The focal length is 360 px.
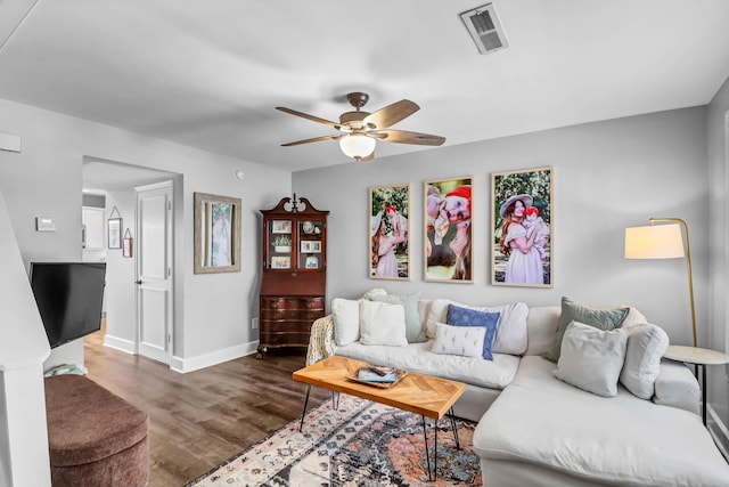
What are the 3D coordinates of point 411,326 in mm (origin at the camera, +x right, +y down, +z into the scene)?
(474, 835, 3629)

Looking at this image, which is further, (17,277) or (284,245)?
(284,245)

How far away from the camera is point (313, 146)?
3938 mm

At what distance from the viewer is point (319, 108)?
9.37 ft

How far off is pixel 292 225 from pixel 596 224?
11.0 feet

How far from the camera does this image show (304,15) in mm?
1737

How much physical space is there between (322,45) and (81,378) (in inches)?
103

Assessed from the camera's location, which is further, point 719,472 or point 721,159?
point 721,159

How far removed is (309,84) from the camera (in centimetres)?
244

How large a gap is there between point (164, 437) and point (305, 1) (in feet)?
9.54

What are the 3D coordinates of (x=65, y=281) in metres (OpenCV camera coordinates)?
(-2.11, 0.27, 2.55)

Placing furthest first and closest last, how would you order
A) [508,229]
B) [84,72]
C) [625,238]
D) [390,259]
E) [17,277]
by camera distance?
[390,259] → [508,229] → [625,238] → [84,72] → [17,277]

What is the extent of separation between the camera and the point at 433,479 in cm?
212

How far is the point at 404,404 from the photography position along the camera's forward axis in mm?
2184

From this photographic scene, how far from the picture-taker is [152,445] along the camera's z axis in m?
2.49

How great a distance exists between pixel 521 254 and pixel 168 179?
398 centimetres

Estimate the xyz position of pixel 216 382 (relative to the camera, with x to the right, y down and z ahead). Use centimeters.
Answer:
(-148, 140, 363)

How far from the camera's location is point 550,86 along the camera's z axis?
8.24 feet

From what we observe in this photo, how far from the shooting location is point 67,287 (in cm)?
257

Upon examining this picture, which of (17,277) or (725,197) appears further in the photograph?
(725,197)

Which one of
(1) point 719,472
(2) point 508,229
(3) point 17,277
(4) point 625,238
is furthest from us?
(2) point 508,229

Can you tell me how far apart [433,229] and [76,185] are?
11.0ft

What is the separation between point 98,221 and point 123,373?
12.7 ft
